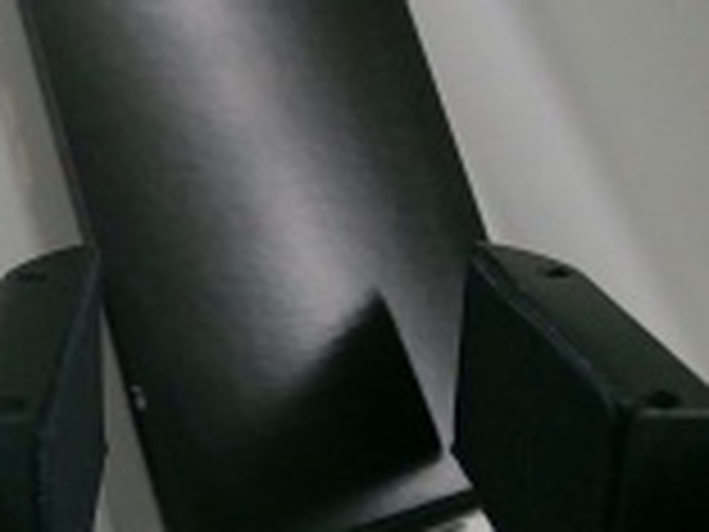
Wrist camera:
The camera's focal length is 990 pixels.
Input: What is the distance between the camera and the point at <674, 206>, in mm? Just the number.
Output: 187
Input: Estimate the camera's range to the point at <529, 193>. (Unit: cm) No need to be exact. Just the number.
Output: 20
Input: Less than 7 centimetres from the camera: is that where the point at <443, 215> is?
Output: No
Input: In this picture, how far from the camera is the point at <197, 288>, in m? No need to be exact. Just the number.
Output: 0.10
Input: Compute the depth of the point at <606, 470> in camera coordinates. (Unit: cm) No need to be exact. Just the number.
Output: 8
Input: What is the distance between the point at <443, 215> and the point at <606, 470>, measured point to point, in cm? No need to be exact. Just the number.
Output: 4
